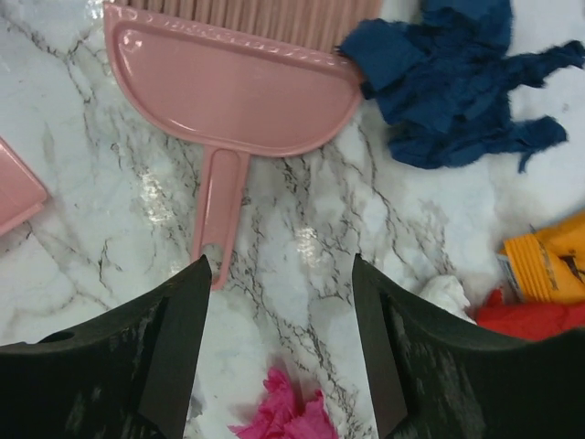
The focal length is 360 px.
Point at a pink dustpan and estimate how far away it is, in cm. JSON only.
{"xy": [244, 95], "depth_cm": 17.4}
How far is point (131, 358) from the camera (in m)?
0.079
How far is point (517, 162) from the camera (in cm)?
19.9
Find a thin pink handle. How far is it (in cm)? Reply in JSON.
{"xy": [224, 173], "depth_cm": 18.4}
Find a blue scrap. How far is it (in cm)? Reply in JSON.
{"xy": [441, 77], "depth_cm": 16.2}
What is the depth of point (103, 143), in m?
0.177
